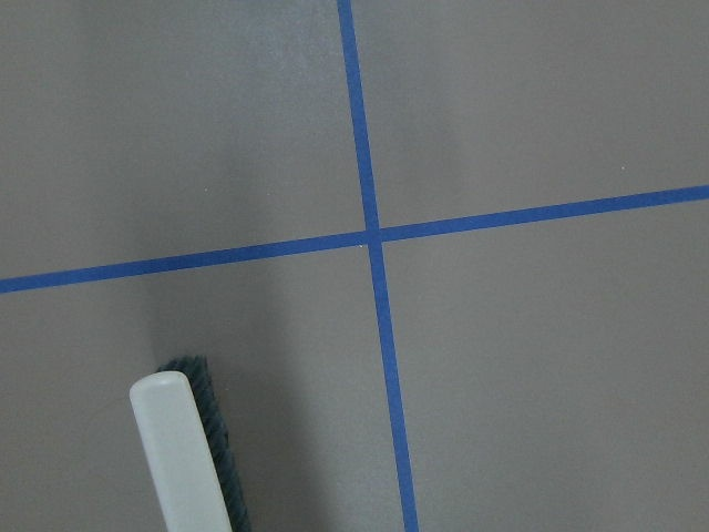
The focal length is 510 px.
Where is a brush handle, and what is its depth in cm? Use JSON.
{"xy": [181, 464], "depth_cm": 31.9}
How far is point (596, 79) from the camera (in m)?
0.370
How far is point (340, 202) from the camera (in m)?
0.371
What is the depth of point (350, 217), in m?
0.371
